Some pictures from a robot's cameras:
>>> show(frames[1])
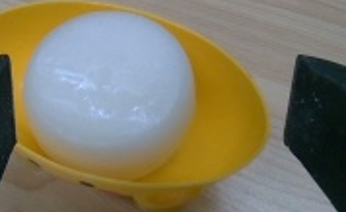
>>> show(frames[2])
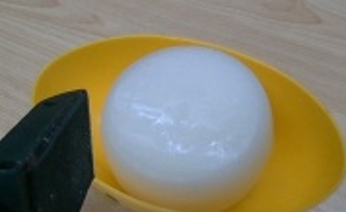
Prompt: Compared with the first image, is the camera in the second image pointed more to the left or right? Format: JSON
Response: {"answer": "left"}

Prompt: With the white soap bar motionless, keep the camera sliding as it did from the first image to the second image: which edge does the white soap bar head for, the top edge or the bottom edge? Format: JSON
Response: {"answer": "the bottom edge"}

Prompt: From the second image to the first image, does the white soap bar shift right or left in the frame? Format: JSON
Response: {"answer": "left"}

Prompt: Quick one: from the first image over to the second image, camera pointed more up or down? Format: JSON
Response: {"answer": "up"}

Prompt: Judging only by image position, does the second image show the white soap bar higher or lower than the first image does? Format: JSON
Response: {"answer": "lower"}

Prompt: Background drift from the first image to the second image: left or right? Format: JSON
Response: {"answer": "right"}

